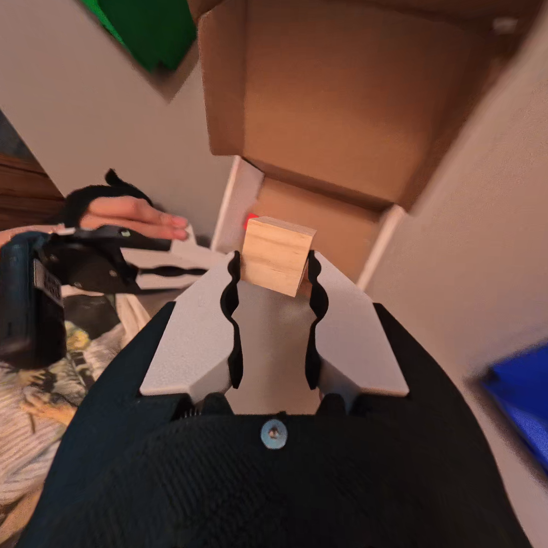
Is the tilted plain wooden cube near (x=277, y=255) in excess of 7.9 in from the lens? No.
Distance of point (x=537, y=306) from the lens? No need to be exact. 9 in.
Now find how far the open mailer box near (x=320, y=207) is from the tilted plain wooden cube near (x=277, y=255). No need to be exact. 6 in.
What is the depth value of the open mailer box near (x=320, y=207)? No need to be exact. 10 in.
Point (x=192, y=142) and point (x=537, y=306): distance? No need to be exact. 16 in.
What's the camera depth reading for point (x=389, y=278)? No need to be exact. 10 in.
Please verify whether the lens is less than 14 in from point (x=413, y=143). Yes.
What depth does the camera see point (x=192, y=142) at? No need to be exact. 11 in.
